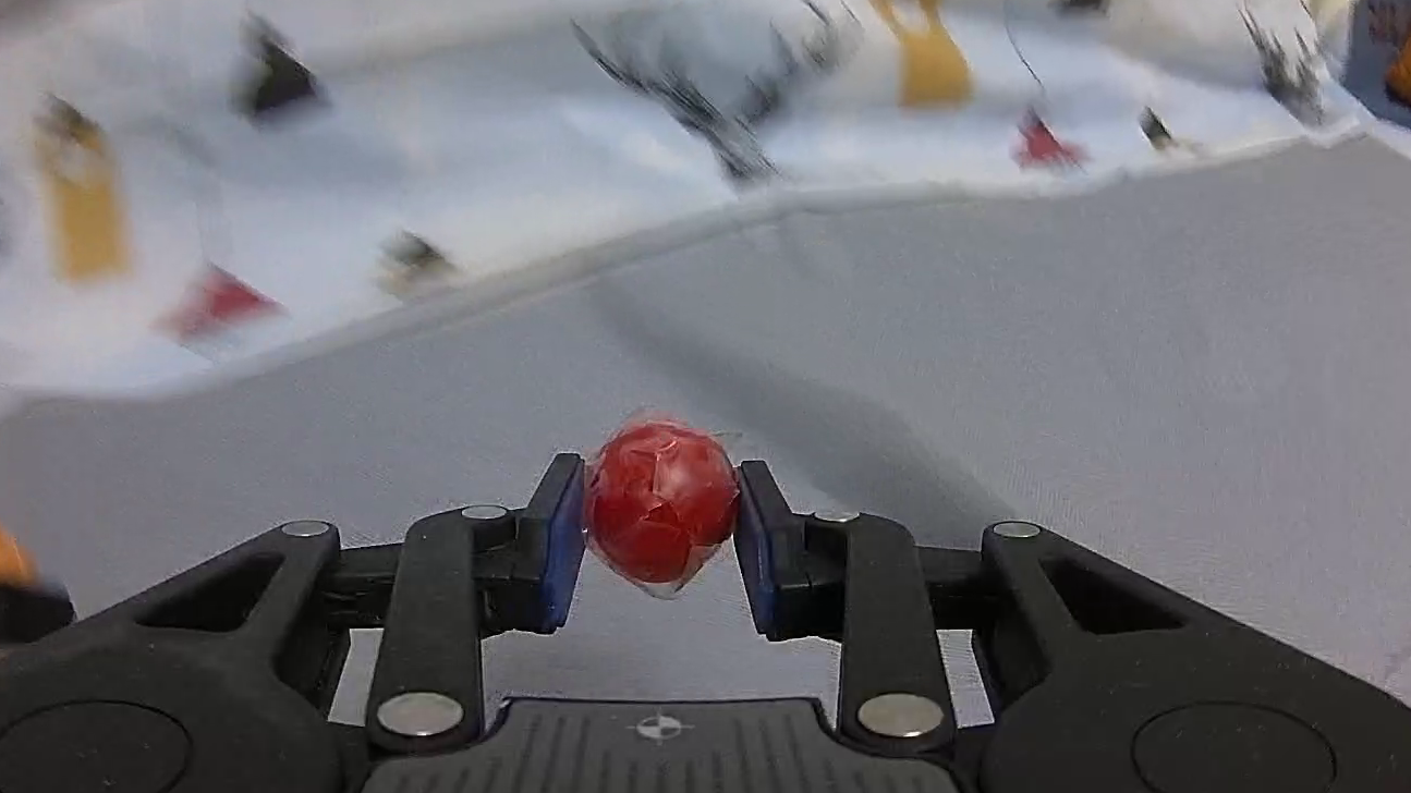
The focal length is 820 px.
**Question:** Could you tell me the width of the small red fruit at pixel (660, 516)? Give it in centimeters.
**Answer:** 2.5 centimeters

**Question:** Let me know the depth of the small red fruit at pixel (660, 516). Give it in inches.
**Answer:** 4.9 inches

